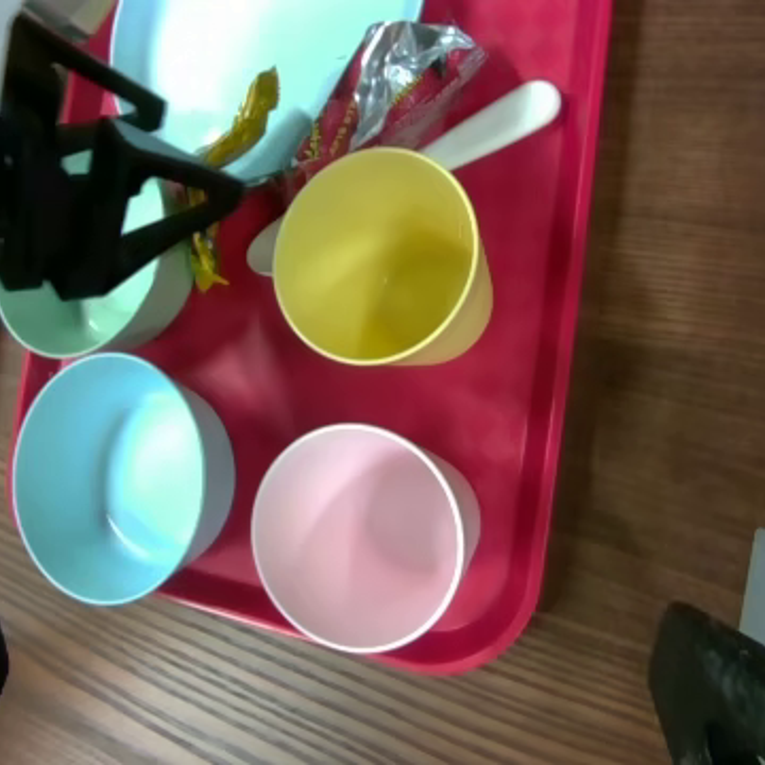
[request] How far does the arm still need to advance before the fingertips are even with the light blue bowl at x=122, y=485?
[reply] ~250 millimetres
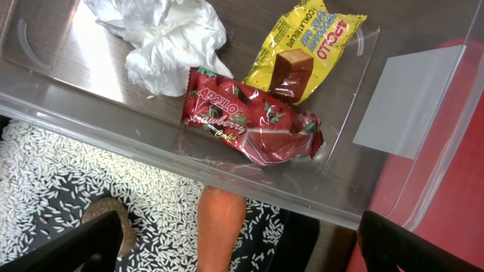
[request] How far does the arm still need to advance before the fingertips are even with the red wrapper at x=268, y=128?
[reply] ~99 millimetres
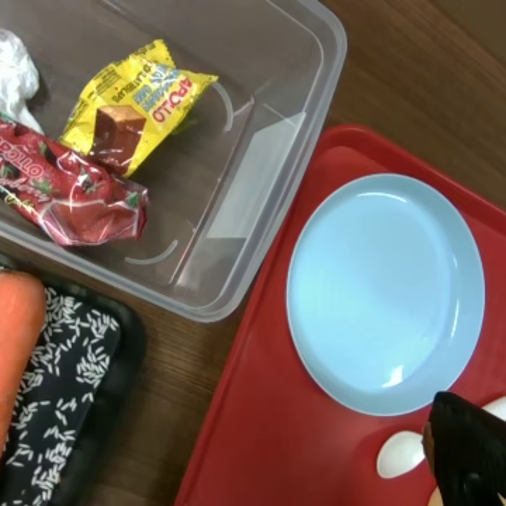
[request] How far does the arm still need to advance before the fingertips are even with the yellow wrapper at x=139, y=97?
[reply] ~218 millimetres
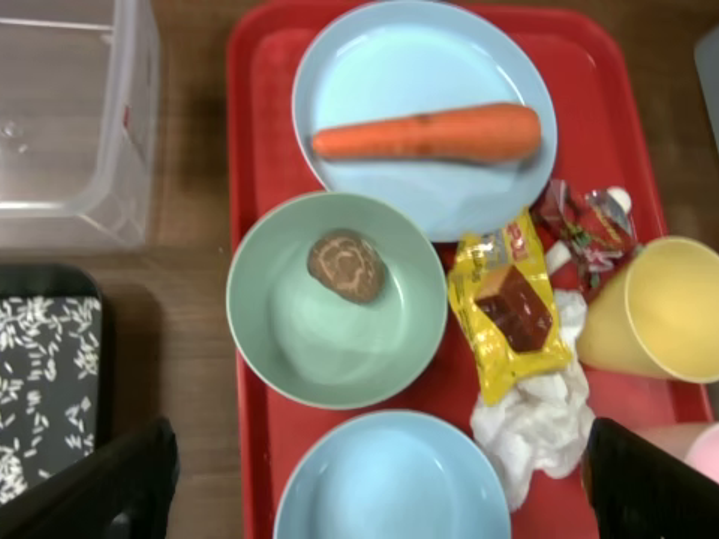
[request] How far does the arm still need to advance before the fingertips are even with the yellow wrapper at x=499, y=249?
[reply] ~183 millimetres
